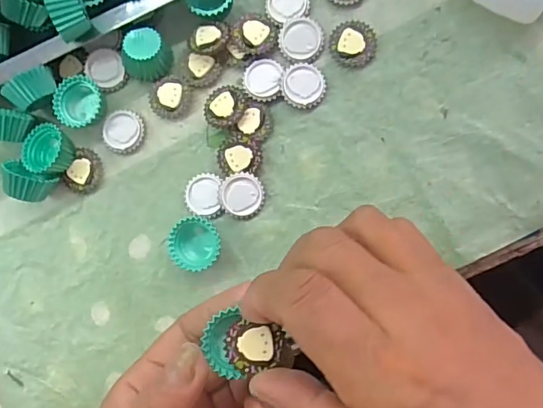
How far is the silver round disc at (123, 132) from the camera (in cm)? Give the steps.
Endpoints: (123, 109), (123, 154)
Actual span ≈ 2.9 cm
Span in pixels = 154 - 109 = 45 px
Focal length ≈ 490 px
Depth = focal length × actual span / span in pixels = 490 × 2.9 / 45 = 31.6 cm
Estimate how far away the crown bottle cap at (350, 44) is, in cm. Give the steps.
Endpoints: (329, 44), (376, 44)
Actual span ≈ 2.9 cm
Span in pixels = 376 - 329 = 47 px
Depth = focal length × actual span / span in pixels = 490 × 2.9 / 47 = 30.2 cm
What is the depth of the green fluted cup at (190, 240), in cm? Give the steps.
Endpoints: (193, 216), (193, 271)
Actual span ≈ 3.4 cm
Span in pixels = 271 - 216 = 55 px
Depth = focal length × actual span / span in pixels = 490 × 3.4 / 55 = 30.3 cm
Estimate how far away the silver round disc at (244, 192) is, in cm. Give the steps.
Endpoints: (242, 172), (242, 219)
Actual span ≈ 2.9 cm
Span in pixels = 219 - 172 = 47 px
Depth = focal length × actual span / span in pixels = 490 × 2.9 / 47 = 30.2 cm
